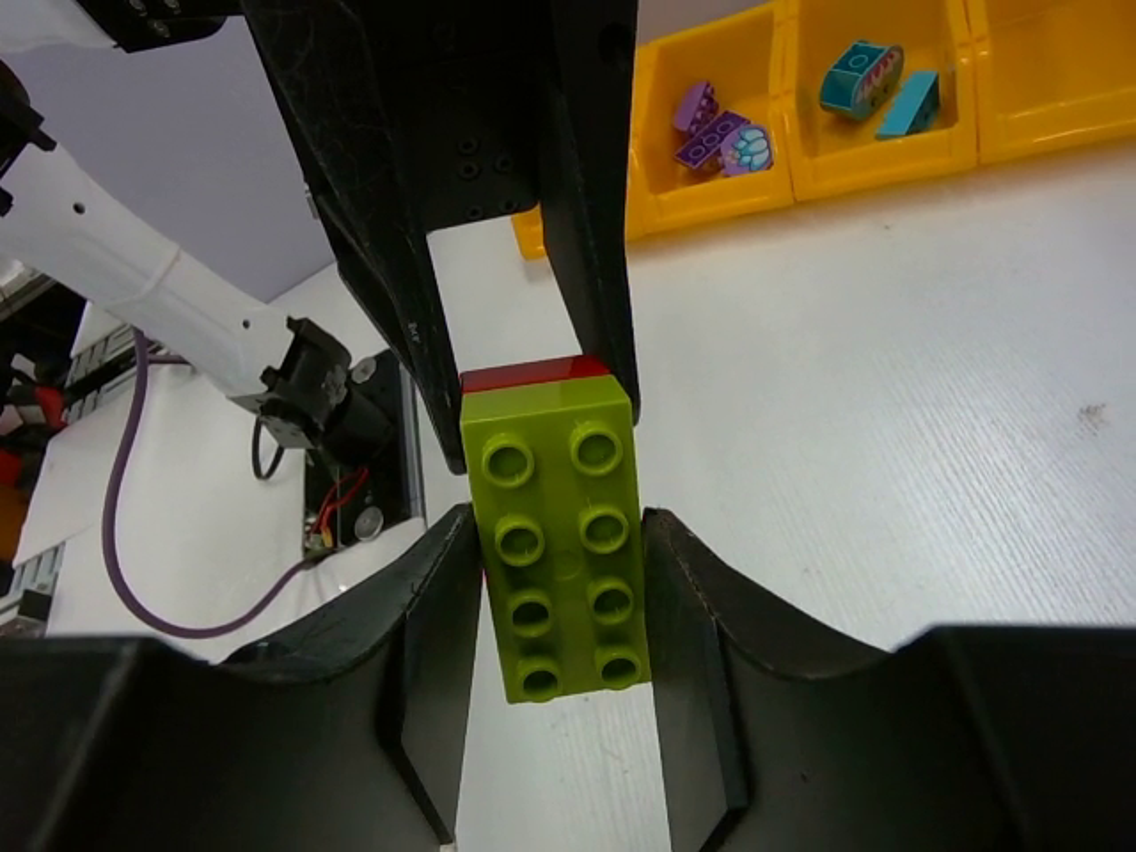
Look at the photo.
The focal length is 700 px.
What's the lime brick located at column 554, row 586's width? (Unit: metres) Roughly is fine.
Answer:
0.03m.
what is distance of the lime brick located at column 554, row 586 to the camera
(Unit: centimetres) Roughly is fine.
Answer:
14cm.
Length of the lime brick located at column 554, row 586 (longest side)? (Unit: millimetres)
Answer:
70mm.
